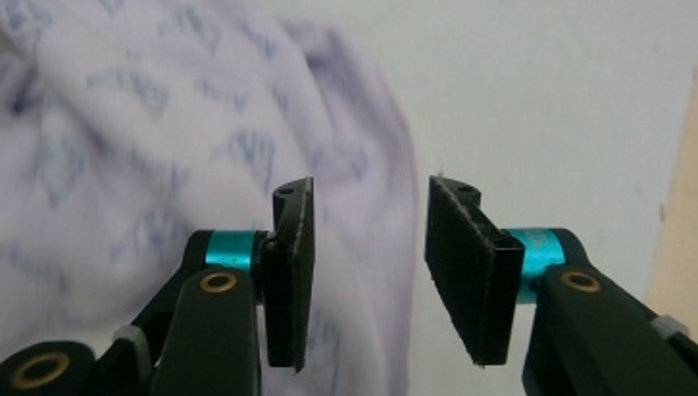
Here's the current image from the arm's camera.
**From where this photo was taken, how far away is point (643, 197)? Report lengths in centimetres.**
21.5 cm

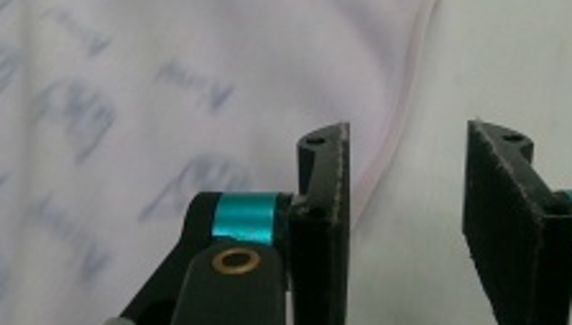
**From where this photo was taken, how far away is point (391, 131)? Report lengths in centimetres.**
16.3 cm

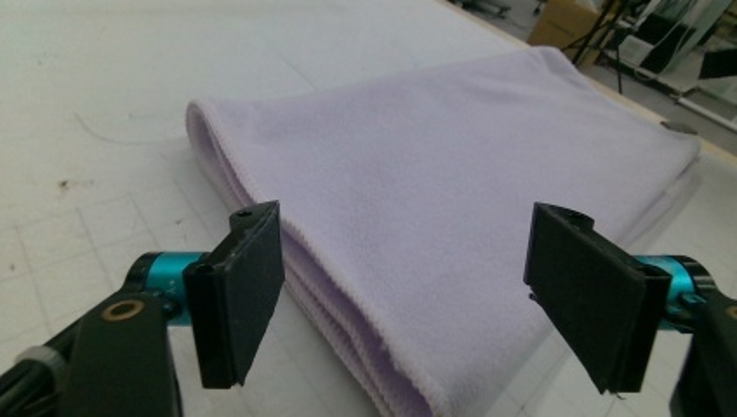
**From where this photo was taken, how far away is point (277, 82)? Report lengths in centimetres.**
27.0 cm

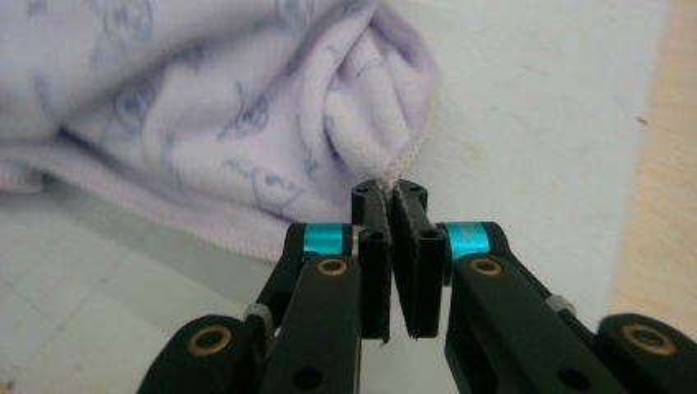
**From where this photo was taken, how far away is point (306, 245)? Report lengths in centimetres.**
8.5 cm

